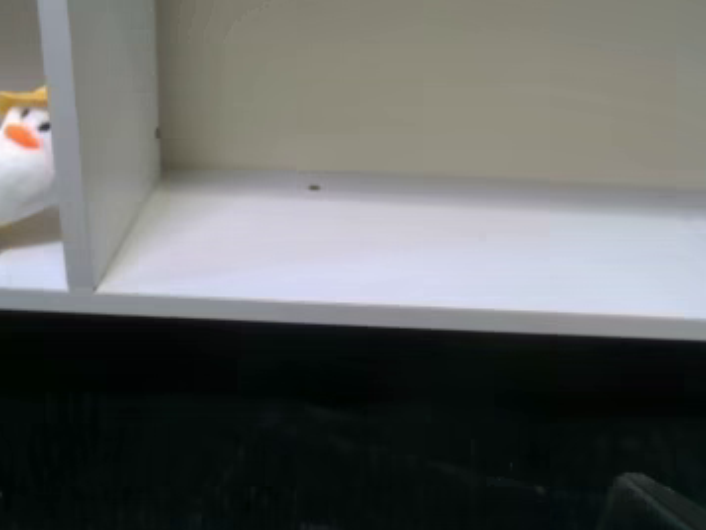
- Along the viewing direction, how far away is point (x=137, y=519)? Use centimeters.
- about 29.5cm
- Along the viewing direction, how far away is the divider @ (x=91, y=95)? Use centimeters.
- about 28.9cm
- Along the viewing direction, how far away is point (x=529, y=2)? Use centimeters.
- about 43.6cm
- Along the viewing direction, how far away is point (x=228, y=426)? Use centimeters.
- about 35.9cm
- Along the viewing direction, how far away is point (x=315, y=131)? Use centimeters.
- about 46.3cm
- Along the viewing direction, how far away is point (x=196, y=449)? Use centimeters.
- about 34.1cm
